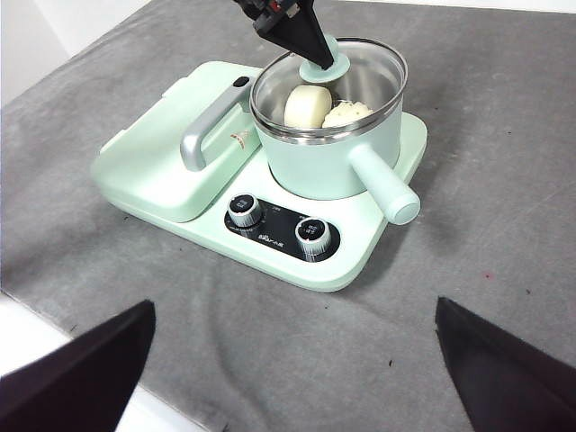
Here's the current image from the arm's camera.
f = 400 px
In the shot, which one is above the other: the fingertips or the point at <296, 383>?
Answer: In the shot, the fingertips are above the point at <296, 383>.
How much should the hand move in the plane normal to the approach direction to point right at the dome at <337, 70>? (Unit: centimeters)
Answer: Go 4.0 cm right and 6.0 cm up.
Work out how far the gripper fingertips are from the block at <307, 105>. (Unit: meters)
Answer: Around 0.342 m to the block at <307, 105>.
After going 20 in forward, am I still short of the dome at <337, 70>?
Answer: No.
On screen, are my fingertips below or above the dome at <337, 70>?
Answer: In the image, the fingertips are below the dome at <337, 70>.
